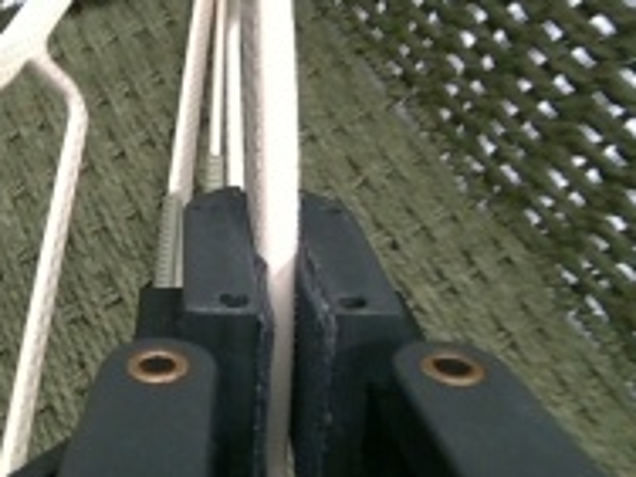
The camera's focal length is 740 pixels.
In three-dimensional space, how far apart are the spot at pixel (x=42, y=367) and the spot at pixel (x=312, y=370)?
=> 15.8 centimetres
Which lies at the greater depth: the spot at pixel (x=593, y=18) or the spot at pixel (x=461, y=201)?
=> the spot at pixel (x=461, y=201)
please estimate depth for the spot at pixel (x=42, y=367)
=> 21.8 centimetres
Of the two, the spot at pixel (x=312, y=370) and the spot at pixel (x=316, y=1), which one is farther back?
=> the spot at pixel (x=316, y=1)
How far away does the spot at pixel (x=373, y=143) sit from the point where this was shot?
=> 28.3 centimetres
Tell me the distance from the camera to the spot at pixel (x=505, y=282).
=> 26.1 centimetres
